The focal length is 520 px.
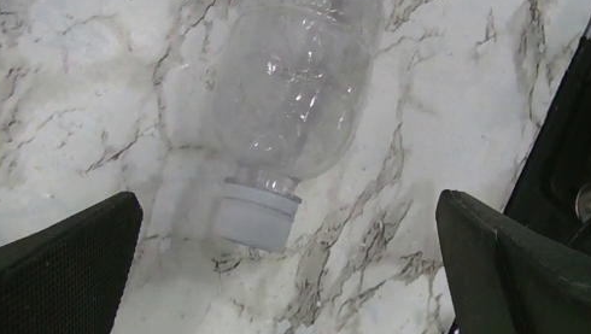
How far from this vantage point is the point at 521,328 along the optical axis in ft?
0.315

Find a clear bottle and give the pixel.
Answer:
[308, 47]

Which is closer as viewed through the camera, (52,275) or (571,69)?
(52,275)

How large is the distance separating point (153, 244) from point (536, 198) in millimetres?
217

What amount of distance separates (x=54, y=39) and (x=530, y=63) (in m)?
0.262

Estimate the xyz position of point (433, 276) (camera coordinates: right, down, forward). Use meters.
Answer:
(0.074, 0.058, 0.280)

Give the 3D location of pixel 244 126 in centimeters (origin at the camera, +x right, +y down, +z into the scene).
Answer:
(-2.4, -2.0, 24.9)

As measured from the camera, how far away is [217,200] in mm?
243

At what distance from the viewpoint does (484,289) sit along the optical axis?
11.5 centimetres

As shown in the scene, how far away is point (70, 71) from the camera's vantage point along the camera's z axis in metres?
0.224

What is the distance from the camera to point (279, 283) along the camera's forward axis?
0.823ft

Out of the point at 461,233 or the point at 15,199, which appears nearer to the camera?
the point at 461,233

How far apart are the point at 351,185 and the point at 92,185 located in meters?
0.122

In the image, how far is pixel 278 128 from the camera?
0.834ft

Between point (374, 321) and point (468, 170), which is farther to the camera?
point (468, 170)

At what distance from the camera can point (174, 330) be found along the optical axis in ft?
0.766

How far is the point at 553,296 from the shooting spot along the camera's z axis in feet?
0.275
